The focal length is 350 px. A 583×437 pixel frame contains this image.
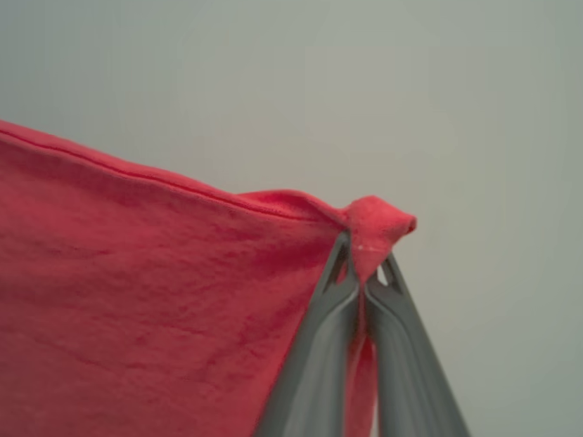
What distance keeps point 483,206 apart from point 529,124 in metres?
0.10

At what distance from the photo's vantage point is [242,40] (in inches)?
15.32

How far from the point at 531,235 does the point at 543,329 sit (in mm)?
104

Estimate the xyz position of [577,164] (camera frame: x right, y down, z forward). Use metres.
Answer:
(0.285, -0.054, 0.304)

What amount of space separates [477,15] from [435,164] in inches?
6.08

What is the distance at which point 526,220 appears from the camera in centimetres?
32.8

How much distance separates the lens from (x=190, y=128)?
437 mm

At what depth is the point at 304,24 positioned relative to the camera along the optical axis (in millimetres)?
363

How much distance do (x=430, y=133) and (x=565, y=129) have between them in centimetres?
13.3

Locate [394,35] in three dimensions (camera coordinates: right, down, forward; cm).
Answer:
(10.5, -18.9, 33.9)

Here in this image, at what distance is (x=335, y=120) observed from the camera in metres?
0.38

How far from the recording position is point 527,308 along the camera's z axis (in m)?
0.34

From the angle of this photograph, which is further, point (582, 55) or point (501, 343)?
point (501, 343)

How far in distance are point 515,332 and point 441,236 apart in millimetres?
131

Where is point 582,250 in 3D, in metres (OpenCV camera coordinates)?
(0.298, 0.034, 0.313)

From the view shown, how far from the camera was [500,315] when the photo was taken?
34.9cm

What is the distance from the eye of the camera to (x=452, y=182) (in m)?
0.35

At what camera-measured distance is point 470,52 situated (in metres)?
0.32

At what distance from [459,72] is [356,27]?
0.12 metres
